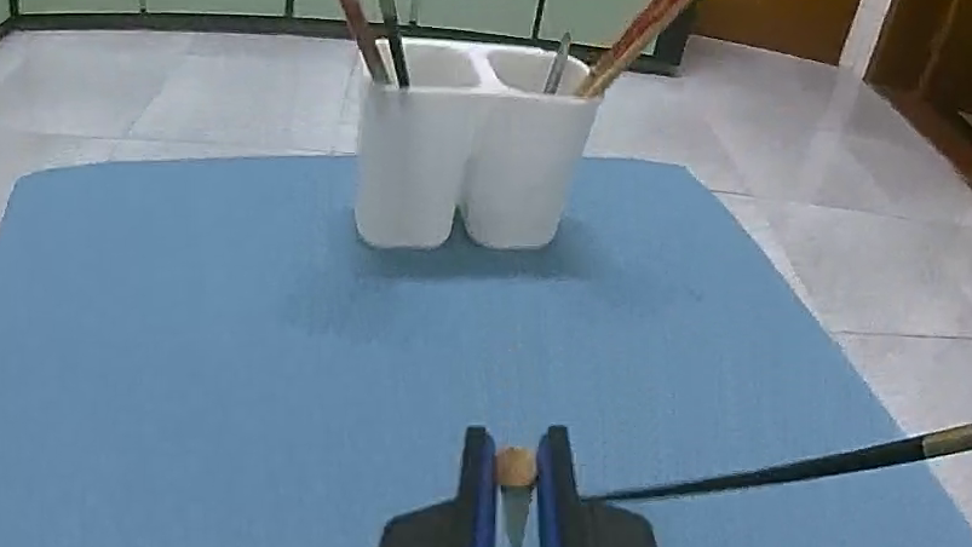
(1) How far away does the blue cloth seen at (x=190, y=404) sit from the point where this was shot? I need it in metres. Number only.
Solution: 0.359
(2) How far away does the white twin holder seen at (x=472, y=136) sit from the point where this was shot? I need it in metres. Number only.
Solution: 0.456
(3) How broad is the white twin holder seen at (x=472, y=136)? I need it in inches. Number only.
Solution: 5.6
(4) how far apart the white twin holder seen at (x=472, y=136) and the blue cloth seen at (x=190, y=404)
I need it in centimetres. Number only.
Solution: 23.1
